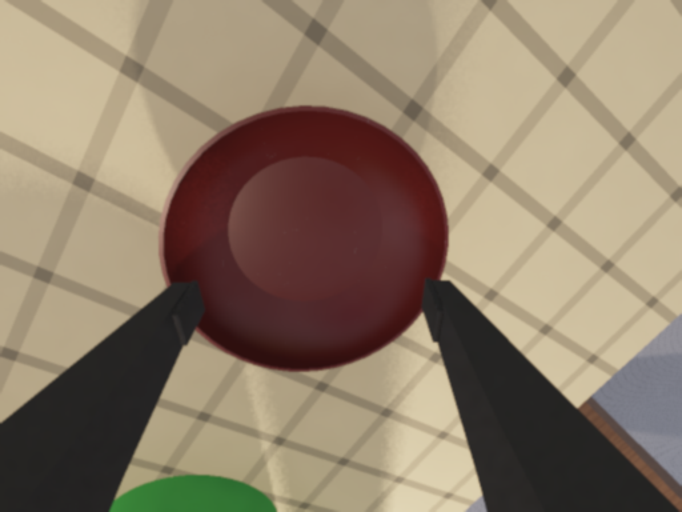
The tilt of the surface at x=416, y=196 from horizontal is 55°.
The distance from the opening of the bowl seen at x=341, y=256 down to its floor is 0.029 meters.
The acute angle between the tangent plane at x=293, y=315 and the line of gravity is 50°.
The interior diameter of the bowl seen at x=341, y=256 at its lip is 0.116 meters.
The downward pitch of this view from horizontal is 64°.
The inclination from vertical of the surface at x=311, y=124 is 36°.
